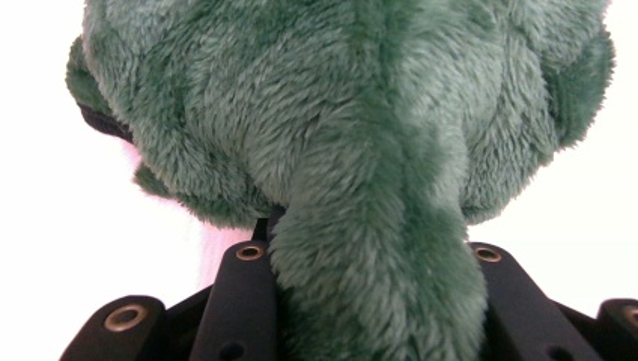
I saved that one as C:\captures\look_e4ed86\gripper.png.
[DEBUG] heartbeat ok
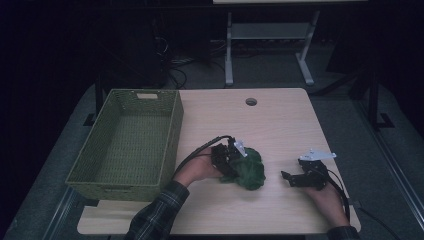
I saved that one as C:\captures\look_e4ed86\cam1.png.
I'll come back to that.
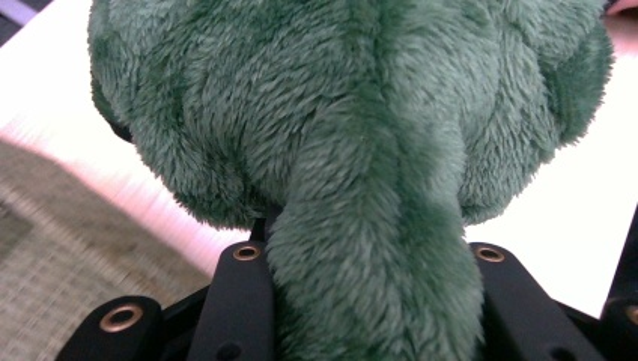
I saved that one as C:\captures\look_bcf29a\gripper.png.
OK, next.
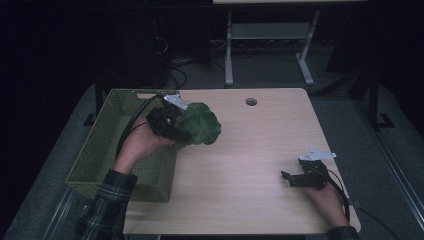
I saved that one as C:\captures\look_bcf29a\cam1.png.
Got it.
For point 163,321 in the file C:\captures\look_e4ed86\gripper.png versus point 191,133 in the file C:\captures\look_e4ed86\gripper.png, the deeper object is point 191,133 in the file C:\captures\look_e4ed86\gripper.png.
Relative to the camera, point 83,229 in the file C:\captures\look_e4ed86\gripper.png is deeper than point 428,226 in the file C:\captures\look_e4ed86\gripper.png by 6 cm.
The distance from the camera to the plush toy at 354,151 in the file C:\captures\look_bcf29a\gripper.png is 7 cm.
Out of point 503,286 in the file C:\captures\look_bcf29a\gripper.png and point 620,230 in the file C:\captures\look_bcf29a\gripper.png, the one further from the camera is point 620,230 in the file C:\captures\look_bcf29a\gripper.png.
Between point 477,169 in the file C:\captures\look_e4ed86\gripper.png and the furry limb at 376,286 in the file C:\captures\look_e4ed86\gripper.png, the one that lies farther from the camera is point 477,169 in the file C:\captures\look_e4ed86\gripper.png.
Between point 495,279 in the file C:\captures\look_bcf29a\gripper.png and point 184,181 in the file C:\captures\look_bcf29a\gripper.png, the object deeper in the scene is point 184,181 in the file C:\captures\look_bcf29a\gripper.png.
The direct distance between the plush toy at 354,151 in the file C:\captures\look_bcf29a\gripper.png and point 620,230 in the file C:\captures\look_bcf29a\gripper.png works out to 34 cm.
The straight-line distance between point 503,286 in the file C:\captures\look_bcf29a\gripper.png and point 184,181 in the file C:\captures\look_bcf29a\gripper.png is 8 cm.
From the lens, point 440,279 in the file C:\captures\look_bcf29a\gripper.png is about 6 cm away.
